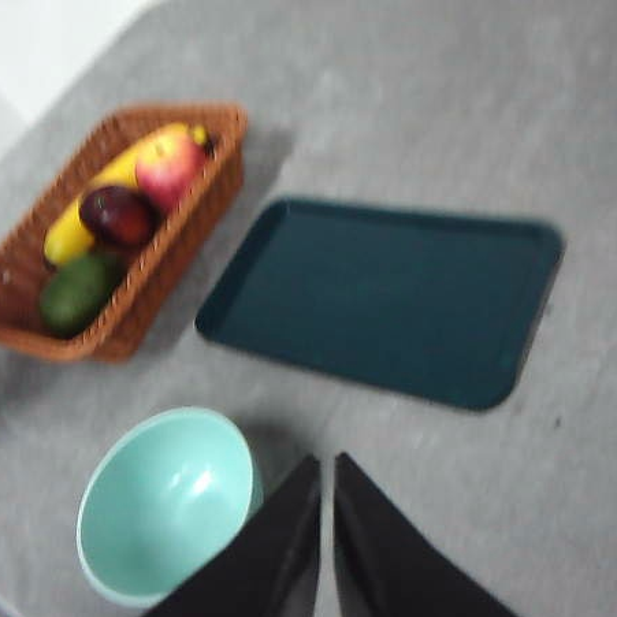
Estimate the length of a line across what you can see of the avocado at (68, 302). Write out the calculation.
Physical size: about 7.2 cm
Endpoints: (46, 326), (106, 261)
Apparent size = sqrt((106 - 46)^2 + (326 - 261)^2) = 88 px
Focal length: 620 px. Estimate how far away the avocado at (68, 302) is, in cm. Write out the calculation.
Depth = focal length * physical size / apparent size = 620 * 7.2 / 88 = 50.7 cm
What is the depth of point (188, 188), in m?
0.555
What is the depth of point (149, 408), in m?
0.494
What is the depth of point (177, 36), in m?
0.849
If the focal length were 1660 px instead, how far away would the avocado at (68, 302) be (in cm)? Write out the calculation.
Depth = focal length * physical size / apparent size = 1660 * 7.2 / 88 = 135.8 cm
